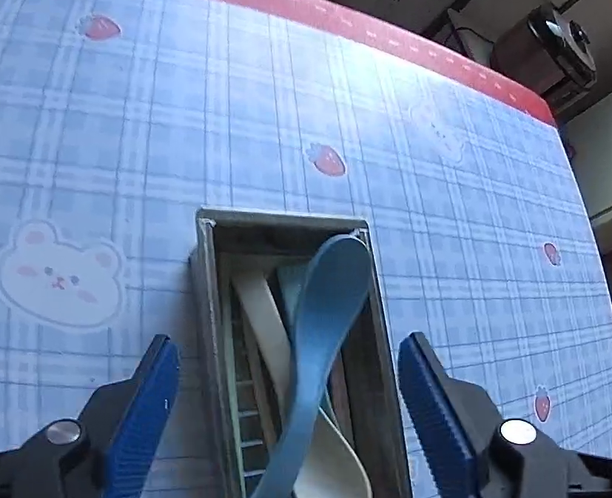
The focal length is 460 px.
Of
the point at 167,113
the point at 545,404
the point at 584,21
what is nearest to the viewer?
the point at 167,113

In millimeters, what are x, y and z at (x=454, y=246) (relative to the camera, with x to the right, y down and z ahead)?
(116, -2, 346)

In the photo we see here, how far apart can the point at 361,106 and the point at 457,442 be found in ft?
1.023

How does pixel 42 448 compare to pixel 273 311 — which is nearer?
pixel 42 448

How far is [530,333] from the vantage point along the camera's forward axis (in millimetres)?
360

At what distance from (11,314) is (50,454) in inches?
6.00

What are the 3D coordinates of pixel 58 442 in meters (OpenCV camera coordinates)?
(-0.043, 0.035, 0.067)

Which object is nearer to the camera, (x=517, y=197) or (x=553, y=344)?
(x=553, y=344)

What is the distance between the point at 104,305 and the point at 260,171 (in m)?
0.127

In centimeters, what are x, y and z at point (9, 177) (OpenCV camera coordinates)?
(-15.5, -3.6, 20.1)

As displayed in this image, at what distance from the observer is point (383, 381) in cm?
22.4

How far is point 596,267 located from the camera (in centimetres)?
46.6

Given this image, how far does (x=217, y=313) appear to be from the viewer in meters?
0.193

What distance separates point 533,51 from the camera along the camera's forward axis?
1030 mm

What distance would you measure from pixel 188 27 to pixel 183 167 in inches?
4.70

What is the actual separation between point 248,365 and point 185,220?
0.281ft

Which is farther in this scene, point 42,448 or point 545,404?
point 545,404

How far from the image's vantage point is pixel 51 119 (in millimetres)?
223

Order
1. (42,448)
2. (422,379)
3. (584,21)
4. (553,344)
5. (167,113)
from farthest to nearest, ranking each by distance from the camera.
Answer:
1. (584,21)
2. (553,344)
3. (167,113)
4. (422,379)
5. (42,448)

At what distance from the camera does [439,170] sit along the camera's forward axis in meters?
0.370

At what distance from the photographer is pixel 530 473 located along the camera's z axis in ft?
0.212

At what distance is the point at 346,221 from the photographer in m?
0.247

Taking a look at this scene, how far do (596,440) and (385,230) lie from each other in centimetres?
32.5
